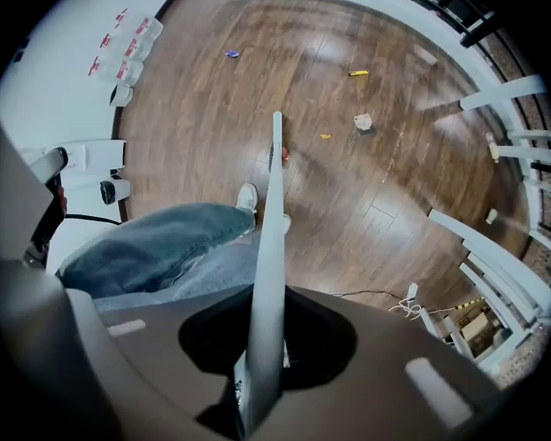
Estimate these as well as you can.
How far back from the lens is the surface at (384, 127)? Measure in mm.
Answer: It's about 434 millimetres away.
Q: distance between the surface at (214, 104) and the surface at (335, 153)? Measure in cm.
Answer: approx 69.4 centimetres
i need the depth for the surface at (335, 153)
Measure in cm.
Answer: Close to 53.8 centimetres.
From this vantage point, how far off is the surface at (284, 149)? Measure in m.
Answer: Close to 0.569 metres.
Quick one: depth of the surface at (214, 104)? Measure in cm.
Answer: The camera is 55.9 centimetres from the surface at (214, 104).
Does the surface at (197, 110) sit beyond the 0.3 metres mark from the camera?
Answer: yep
